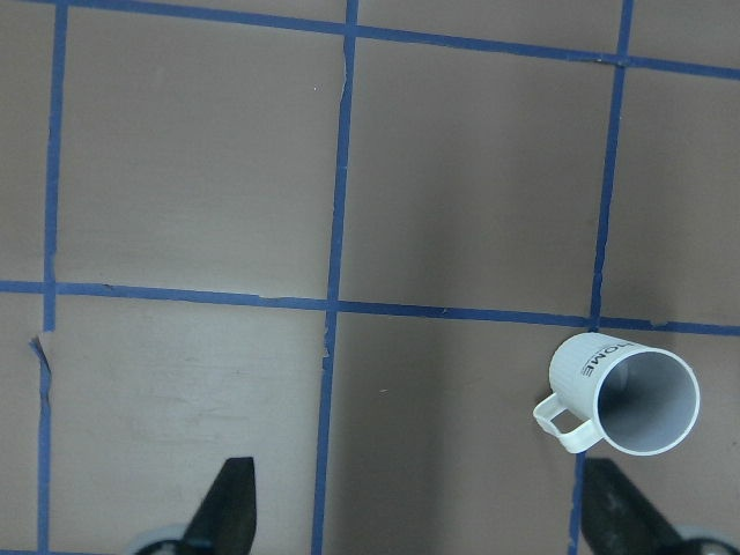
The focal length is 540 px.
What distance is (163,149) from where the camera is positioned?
45.6 cm

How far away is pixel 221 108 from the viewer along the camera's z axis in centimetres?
45.8

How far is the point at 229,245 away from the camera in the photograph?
1.527ft

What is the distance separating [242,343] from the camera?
1.545ft

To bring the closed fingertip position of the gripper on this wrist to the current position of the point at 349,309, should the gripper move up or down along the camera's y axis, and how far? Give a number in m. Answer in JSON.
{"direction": "up", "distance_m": 0.031}

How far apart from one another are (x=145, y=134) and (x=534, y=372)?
402 millimetres

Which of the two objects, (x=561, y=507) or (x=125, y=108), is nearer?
(x=125, y=108)

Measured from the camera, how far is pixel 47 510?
0.47 metres

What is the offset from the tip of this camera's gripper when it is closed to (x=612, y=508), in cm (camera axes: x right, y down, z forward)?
(4.4, -0.3, -3.3)

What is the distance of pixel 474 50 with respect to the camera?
471 mm

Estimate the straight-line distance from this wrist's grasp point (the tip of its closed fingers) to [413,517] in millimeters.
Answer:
370

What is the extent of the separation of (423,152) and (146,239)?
252 millimetres

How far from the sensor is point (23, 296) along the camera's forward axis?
45.5cm

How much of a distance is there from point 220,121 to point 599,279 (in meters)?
0.37

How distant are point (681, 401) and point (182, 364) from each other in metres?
0.41

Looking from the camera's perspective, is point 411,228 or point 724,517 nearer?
point 411,228

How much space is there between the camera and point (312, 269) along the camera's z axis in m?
0.47

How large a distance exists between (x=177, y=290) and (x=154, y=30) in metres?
0.22

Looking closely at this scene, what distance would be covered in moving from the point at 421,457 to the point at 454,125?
30.0cm

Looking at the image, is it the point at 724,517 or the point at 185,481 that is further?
the point at 724,517

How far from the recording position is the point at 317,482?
1.587ft

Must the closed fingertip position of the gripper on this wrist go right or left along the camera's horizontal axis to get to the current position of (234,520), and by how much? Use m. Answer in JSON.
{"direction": "left", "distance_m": 0.045}

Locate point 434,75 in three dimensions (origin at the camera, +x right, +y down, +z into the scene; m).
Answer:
(0.053, -0.179, 0.469)

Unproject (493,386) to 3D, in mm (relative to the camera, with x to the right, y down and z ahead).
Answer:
(110, 98, 490)

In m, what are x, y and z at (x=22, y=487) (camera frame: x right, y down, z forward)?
(-0.305, 0.181, 0.464)
